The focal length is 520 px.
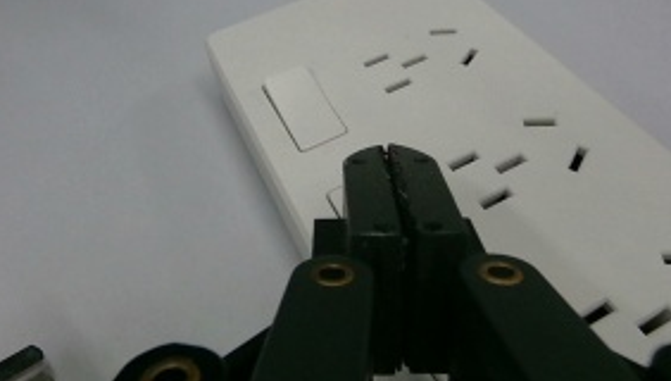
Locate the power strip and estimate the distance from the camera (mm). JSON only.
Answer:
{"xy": [555, 184], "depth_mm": 117}

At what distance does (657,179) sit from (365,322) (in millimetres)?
89

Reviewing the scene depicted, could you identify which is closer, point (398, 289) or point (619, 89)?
point (398, 289)

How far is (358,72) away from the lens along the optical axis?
0.146m

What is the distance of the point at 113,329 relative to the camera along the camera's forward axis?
135mm

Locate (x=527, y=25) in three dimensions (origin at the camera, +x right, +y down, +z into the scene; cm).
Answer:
(7.1, -6.1, 18.6)

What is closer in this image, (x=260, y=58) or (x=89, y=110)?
(x=260, y=58)

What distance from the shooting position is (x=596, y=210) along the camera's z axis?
112 mm

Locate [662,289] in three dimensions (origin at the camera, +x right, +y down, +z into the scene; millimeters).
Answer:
(63, 19, 100)

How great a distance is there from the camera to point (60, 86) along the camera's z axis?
0.195 meters

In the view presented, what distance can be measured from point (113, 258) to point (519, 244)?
0.356ft

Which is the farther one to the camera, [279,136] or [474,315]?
[279,136]

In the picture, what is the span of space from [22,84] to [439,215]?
0.188m

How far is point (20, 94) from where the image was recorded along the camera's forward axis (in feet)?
0.640

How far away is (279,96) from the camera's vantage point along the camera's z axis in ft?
0.466

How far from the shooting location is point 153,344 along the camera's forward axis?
132 millimetres

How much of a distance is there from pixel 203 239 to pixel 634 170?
4.39 inches

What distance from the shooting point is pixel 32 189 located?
166 mm
